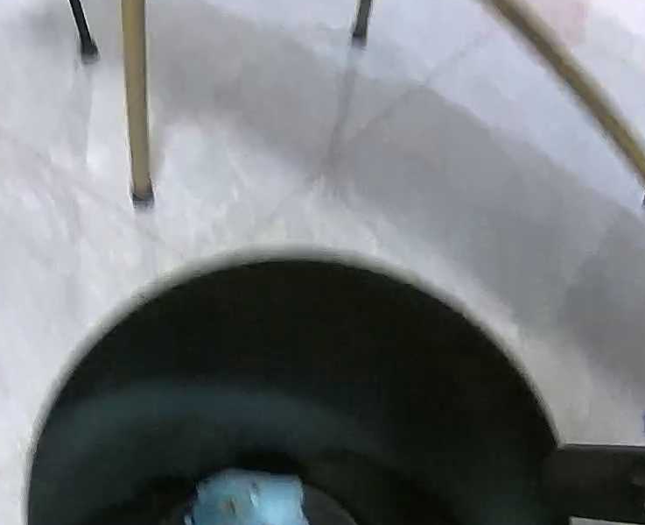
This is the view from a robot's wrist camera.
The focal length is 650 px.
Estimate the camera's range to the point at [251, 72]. 31.9 inches.
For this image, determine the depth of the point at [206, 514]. 17.2 inches.
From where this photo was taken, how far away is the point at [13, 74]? 30.2 inches.
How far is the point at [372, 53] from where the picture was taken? 34.3 inches.
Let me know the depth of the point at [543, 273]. 26.8 inches.
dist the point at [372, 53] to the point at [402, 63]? 1.7 inches.
